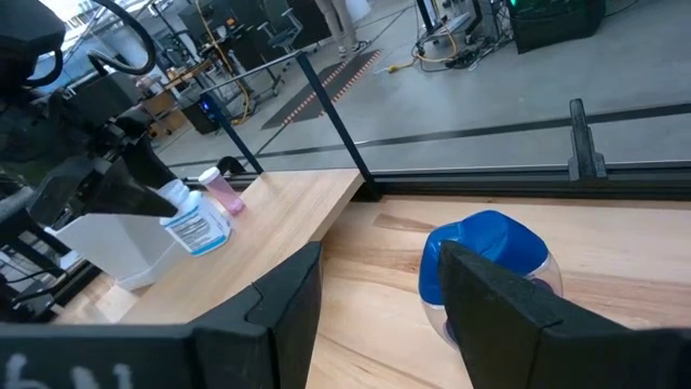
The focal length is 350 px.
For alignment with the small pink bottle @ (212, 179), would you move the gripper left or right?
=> left
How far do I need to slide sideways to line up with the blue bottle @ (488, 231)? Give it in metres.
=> right: 0.058 m
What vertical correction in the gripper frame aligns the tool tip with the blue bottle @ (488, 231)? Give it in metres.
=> down: 0.021 m
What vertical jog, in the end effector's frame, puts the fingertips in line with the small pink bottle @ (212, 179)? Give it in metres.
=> down: 0.074 m
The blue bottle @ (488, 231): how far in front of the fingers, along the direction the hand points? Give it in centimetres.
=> approximately 6.0 cm
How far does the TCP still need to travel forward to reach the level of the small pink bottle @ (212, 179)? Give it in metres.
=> approximately 0.307 m
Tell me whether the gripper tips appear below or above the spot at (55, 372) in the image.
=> above
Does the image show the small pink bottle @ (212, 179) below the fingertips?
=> no
